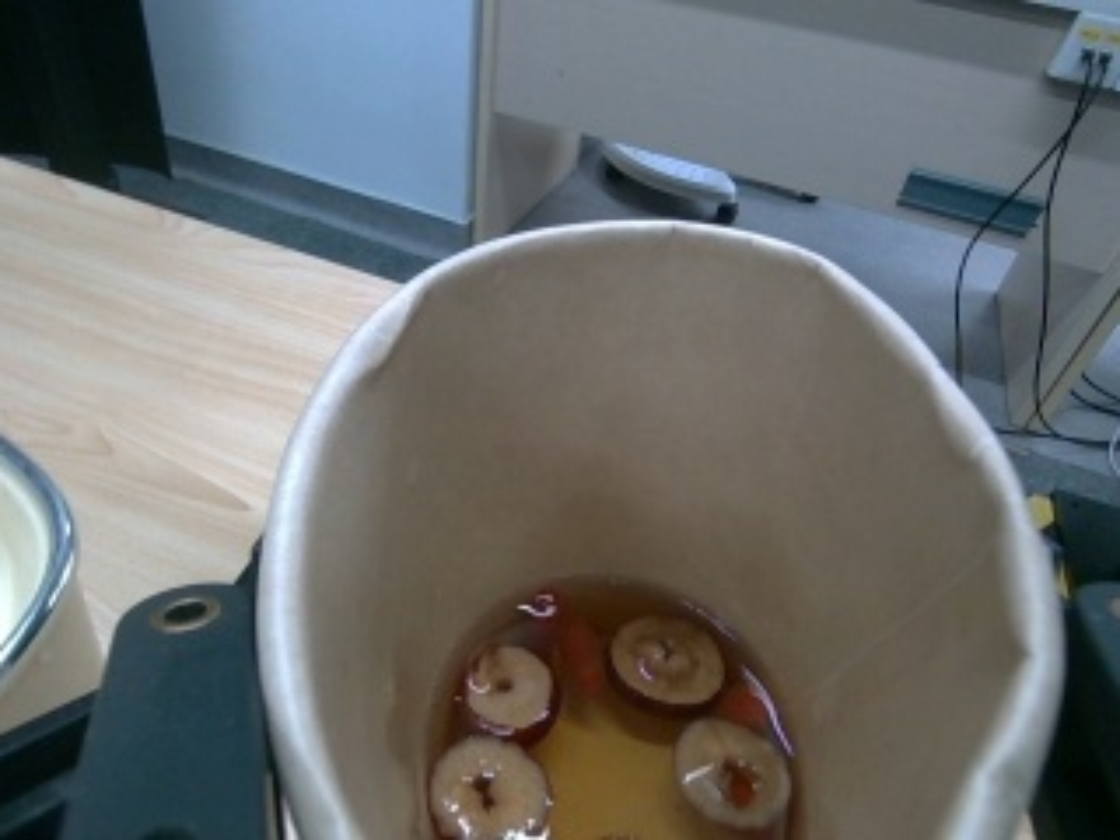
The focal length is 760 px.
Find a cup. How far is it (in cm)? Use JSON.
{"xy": [656, 526], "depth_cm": 13.8}
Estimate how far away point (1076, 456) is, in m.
1.35
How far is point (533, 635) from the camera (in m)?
0.13
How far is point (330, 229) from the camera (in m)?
1.68
